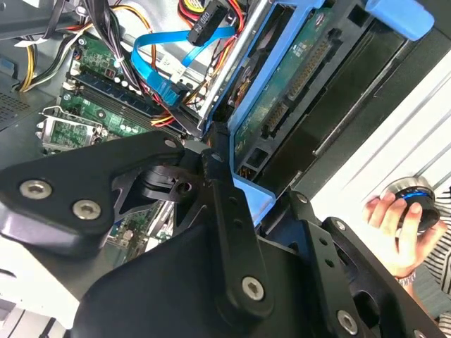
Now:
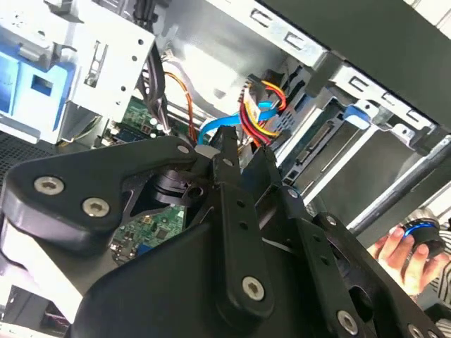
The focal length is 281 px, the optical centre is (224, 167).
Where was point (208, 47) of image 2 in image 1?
out of view
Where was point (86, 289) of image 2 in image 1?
on the gripper
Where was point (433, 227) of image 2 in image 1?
[428, 197]
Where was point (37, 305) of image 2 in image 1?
out of view
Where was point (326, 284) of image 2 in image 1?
on the gripper
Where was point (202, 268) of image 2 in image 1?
on the gripper
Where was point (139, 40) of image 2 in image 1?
out of view
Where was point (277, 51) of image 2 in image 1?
out of view
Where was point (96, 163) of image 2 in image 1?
on the gripper
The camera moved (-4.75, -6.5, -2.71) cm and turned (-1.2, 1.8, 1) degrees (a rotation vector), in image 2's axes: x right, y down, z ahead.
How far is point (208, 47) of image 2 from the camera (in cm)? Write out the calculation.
In image 1: out of view, so can't triangulate
Depth ≈ 30.7 cm
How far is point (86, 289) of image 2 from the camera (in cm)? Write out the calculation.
In image 1: it moves with the camera, so can't triangulate
Depth ≈ 6.0 cm
